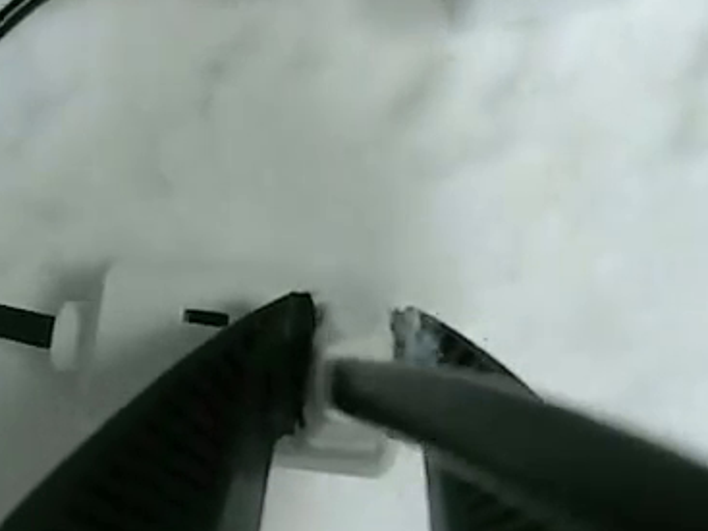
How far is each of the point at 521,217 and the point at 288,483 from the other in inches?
2.28

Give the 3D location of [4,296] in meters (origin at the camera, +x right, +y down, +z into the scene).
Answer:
(-0.058, 0.005, 0.147)

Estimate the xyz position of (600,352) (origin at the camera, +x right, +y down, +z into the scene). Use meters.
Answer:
(0.040, 0.014, 0.143)

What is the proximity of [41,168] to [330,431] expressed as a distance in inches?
2.65

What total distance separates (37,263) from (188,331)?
29mm

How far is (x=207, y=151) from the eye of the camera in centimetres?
14.7

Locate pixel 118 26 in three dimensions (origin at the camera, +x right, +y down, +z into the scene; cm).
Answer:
(-4.0, -4.1, 14.9)

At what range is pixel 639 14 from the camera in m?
0.145

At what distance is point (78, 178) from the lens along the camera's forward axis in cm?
14.7

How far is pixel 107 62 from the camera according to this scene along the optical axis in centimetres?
14.8

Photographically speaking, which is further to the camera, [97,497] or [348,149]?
[348,149]

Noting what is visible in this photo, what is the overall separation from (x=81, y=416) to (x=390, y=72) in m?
0.076

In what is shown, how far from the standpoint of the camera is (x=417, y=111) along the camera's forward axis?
0.479 ft

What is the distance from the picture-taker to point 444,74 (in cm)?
14.6

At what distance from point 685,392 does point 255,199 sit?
77 mm

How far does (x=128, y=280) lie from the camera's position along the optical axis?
0.144 meters

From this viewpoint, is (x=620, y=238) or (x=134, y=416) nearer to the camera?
(x=134, y=416)

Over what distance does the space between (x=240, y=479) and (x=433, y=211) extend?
6.0cm

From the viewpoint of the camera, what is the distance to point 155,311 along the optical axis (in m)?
0.143

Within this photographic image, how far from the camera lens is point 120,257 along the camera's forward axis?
0.481 feet
